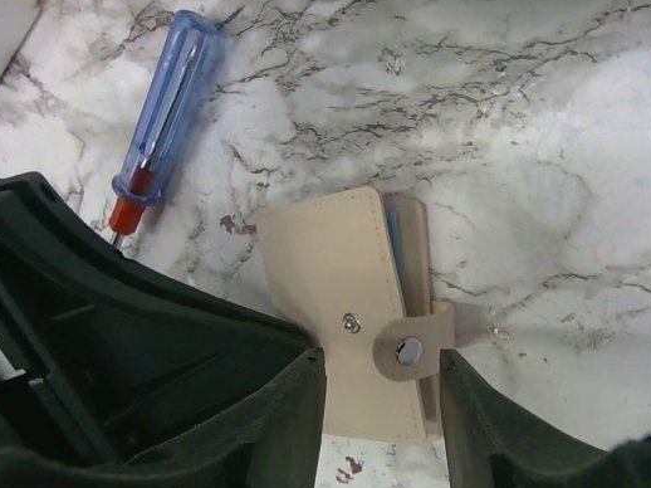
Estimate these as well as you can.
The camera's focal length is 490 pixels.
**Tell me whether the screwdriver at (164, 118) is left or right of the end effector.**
left

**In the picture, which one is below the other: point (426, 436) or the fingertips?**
point (426, 436)

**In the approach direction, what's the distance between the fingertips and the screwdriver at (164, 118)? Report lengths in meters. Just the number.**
0.127

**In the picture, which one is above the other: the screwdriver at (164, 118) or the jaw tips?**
the screwdriver at (164, 118)

